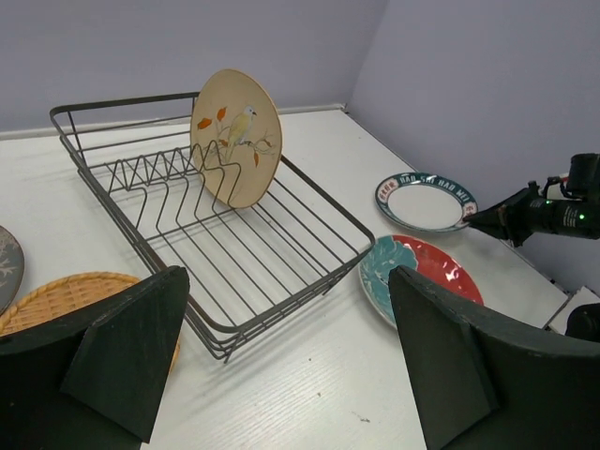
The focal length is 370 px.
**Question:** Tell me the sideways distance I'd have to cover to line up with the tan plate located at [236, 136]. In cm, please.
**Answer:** 9.1 left

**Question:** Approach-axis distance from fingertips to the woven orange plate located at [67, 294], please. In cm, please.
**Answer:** 11.8

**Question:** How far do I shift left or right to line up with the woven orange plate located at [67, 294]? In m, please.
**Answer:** 0.255 left

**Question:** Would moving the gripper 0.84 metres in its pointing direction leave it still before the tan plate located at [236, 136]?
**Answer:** no

